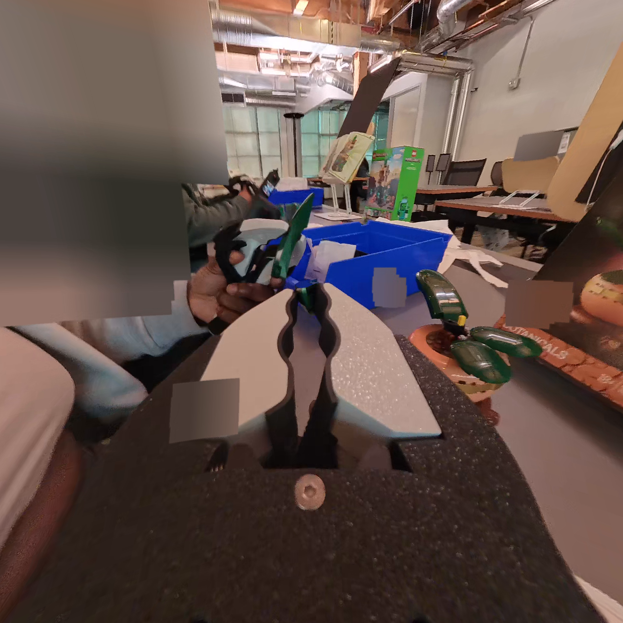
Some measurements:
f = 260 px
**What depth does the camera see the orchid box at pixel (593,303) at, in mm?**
248

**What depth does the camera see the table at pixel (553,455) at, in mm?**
213

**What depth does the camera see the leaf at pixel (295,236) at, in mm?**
221

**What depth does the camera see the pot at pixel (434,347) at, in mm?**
227

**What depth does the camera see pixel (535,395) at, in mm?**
269

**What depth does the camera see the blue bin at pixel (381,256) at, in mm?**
381

